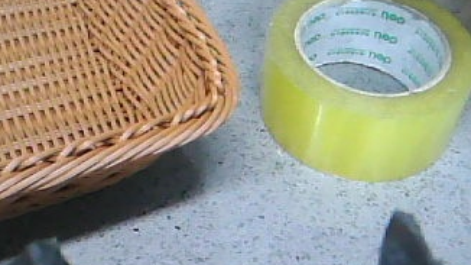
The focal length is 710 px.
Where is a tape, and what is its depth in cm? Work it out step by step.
Pixel: (348, 132)
Opposite edges: (268, 49), (459, 113)
Apparent size = √((459 - 268)² + (113 - 49)²) = 201 px
Actual size ≈ 10.0 cm
Distance from the camera = focal length × actual size / apparent size = 710 × 10.0 / 201 = 35.3 cm
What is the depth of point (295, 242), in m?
0.336
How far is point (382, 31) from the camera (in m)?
0.407
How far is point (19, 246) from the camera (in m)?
0.323
